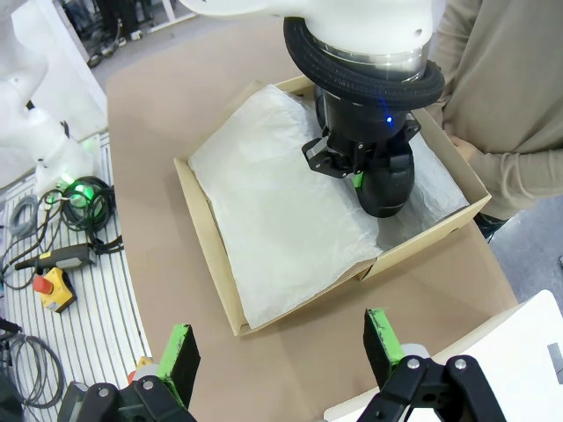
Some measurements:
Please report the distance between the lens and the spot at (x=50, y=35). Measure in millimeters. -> roughly 1160 millimeters
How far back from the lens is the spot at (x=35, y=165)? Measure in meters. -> roughly 1.77 meters
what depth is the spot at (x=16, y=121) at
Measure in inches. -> roughly 19 inches
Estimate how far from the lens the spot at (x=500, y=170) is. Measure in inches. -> roughly 20 inches
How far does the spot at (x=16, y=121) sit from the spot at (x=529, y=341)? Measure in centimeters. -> roughly 97 centimeters
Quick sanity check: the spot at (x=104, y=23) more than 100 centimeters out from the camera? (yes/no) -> yes
